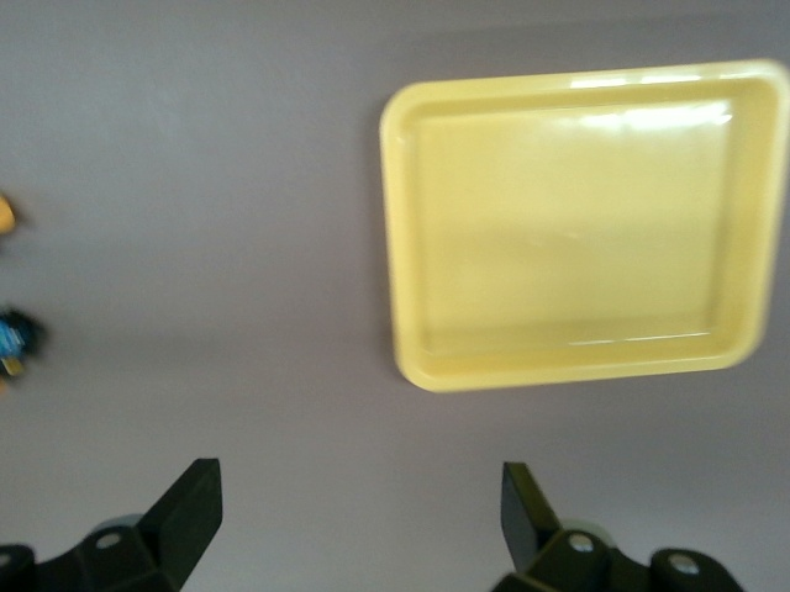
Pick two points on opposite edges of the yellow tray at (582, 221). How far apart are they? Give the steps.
Physical size ~ 26.9 cm
Edge pixels: (582, 73), (602, 379)
Size in the image = sqrt((602 - 582)**2 + (379 - 73)**2) = 307 px
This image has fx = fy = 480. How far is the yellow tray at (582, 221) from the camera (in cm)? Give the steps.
Depth = focal length * physical size / size in the image = 480 * 26.9 / 307 = 42.1 cm
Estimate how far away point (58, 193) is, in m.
0.41
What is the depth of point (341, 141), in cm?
40.7
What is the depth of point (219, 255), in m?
0.43
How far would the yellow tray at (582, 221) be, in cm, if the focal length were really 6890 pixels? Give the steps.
Depth = focal length * physical size / size in the image = 6890 * 26.9 / 307 = 603.7 cm
